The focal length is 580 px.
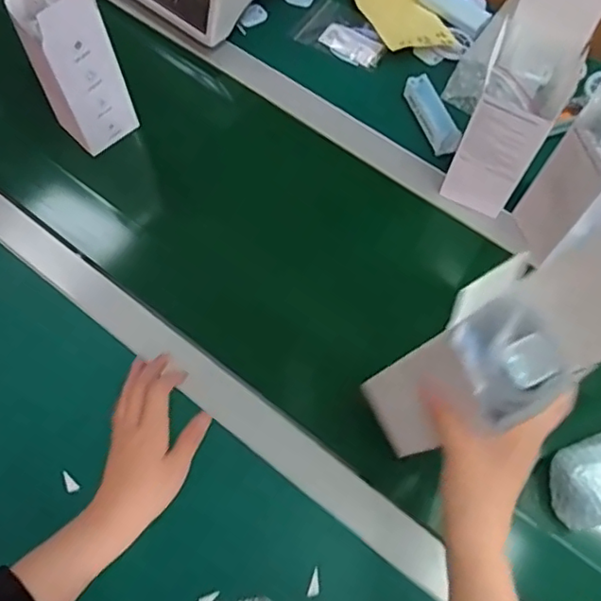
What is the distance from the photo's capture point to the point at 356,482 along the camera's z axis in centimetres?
58.8

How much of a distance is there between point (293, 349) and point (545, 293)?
0.943 m

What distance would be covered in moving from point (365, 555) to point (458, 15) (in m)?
0.692

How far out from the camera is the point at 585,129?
1.751 ft

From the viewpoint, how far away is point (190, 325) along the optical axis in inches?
50.24

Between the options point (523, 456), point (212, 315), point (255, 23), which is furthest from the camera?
point (212, 315)

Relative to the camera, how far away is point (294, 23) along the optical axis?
79.6cm

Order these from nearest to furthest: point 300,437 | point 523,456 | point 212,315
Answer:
point 523,456 → point 300,437 → point 212,315

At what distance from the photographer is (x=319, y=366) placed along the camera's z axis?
1309 millimetres

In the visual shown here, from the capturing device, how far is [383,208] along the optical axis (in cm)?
124.4

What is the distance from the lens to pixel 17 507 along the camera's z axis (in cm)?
52.7

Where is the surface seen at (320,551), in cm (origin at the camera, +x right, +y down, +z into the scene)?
(1.9, 24.0, 55.8)

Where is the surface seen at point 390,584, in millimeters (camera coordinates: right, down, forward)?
(82, 259, 532)

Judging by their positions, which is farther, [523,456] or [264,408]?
[264,408]

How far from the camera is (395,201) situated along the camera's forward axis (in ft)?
4.050

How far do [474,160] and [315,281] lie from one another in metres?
0.714

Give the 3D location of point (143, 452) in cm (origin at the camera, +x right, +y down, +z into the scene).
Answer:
(-12.2, 11.7, 45.1)

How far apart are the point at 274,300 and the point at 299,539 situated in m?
0.779

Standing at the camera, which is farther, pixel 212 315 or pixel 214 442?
pixel 212 315

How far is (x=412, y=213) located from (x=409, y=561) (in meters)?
0.818

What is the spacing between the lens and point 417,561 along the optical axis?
1.779 ft

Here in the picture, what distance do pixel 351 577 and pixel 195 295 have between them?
819mm
